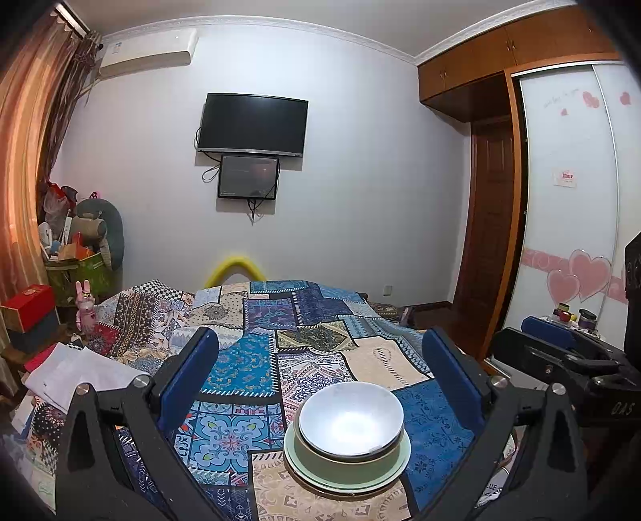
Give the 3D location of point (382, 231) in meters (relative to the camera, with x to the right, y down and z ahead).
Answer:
(0.508, -0.221, 1.983)

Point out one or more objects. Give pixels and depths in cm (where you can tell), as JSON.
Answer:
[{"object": "green bowl", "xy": [348, 468], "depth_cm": 21.9}, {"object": "pale green plate", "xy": [304, 471]}, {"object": "white bowl", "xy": [350, 417], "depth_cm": 32.4}, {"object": "wardrobe", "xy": [573, 224]}, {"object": "patchwork-covered bed", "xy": [248, 360], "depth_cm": 54.5}, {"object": "pink rabbit toy", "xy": [85, 306]}]

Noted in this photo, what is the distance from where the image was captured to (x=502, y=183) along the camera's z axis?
5.508 ft

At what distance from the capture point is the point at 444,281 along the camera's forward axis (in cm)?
235.8

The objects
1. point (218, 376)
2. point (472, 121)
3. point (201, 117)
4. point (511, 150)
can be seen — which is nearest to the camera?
point (218, 376)

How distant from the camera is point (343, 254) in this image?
1.920 m

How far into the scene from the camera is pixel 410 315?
67.56 inches

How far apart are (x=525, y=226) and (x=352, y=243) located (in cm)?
128.5

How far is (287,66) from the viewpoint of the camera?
4.717 ft

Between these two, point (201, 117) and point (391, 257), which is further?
point (391, 257)

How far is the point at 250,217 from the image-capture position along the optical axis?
1.640 meters

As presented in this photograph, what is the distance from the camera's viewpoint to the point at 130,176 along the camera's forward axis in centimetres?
128.6

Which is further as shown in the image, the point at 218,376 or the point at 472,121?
the point at 472,121

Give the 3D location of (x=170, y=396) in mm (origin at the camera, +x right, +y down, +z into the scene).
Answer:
(-55, 50, 66)

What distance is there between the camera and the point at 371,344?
705 millimetres

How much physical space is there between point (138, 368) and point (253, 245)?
3.991 feet

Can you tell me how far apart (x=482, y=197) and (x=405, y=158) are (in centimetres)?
87.4

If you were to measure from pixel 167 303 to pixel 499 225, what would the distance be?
2.450 metres
